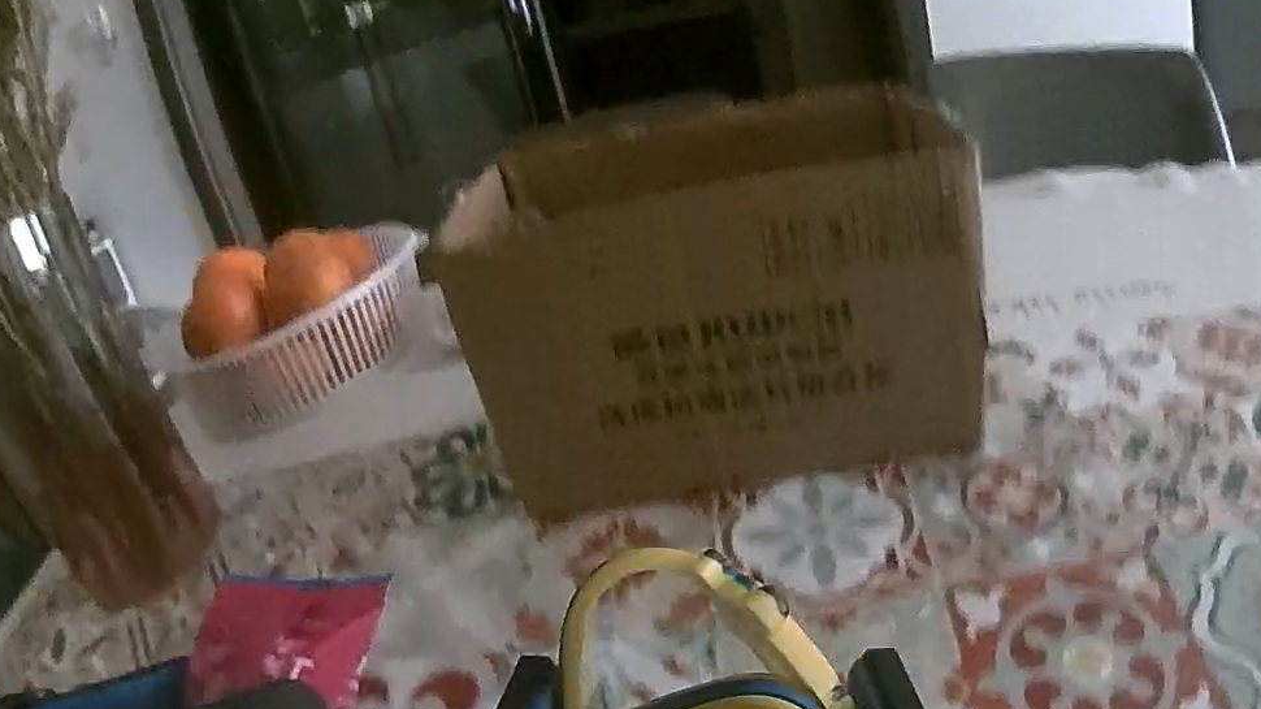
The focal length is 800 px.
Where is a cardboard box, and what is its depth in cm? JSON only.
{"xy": [739, 294], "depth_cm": 32.6}
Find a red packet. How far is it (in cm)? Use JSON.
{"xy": [261, 628], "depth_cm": 15.4}
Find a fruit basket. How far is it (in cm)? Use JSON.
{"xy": [269, 383], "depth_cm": 54.2}
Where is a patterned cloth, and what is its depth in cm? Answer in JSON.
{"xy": [1208, 530], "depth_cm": 30.0}
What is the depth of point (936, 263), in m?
0.316
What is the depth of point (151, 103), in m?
1.316
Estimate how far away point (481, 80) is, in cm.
146.5
